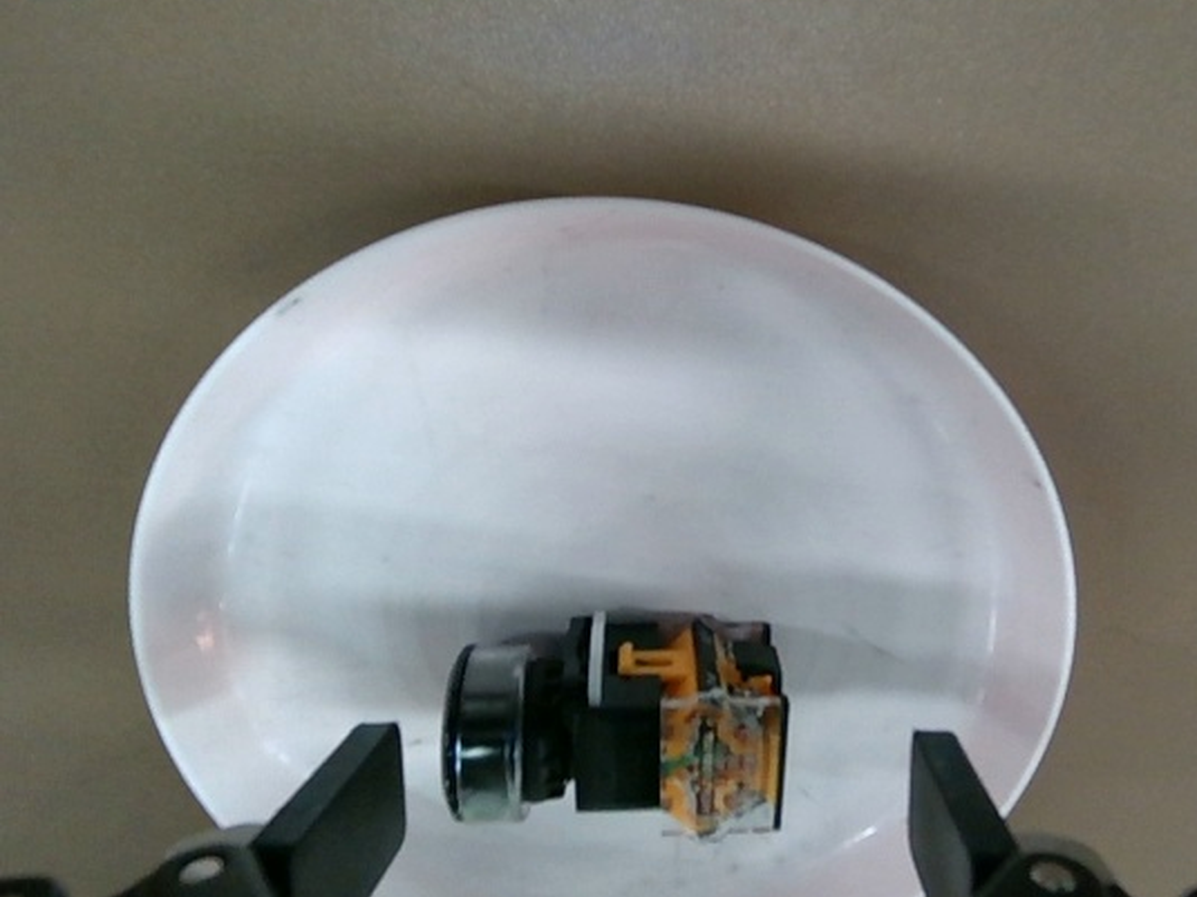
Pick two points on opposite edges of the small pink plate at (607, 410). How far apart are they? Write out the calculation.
Physical size ≈ 17.9 cm
Opposite edges: (130, 583), (1075, 583)
Size in pixels = 1075 − 130 = 945 px
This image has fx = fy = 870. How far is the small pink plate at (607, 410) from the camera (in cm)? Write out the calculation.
Distance from the camera = focal length × physical size / size in pixels = 870 × 17.9 / 945 = 16.5 cm
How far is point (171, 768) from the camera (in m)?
0.202
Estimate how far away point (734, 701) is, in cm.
16.6
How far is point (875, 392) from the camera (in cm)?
17.0
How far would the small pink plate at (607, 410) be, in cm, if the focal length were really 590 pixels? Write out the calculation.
Distance from the camera = focal length × physical size / size in pixels = 590 × 17.9 / 945 = 11.2 cm
